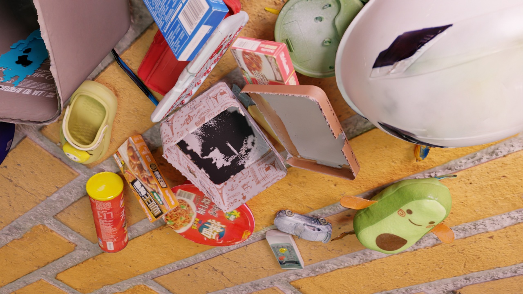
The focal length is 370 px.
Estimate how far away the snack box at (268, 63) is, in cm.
52.5
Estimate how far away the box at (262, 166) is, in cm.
56.2
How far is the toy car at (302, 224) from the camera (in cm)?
77.3
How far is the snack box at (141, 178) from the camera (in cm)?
70.2
